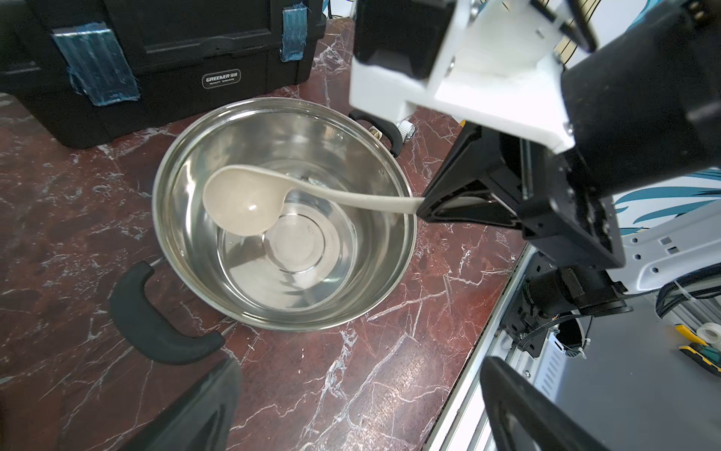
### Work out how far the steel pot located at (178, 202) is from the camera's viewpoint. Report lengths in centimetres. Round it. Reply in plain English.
Its depth is about 24 cm.

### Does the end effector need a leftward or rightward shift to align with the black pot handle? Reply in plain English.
My answer: left.

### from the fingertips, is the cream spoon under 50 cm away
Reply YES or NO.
YES

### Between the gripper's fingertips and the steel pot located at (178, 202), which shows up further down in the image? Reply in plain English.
The gripper's fingertips are further down in the image.

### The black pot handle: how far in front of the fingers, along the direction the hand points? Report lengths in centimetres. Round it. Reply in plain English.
Estimated 6 cm.

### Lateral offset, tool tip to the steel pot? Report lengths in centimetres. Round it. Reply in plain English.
Around 17 cm left.

